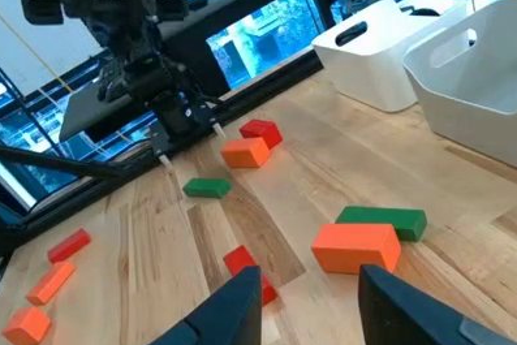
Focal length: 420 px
fingertips → the green block at column 406, row 220	25.1 centimeters
